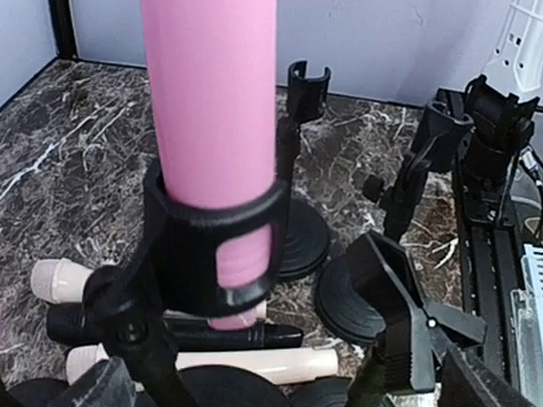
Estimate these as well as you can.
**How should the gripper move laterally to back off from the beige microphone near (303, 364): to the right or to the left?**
Left

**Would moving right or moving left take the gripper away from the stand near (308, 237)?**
Left

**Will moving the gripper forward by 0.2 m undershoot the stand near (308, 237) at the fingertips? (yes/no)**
Yes

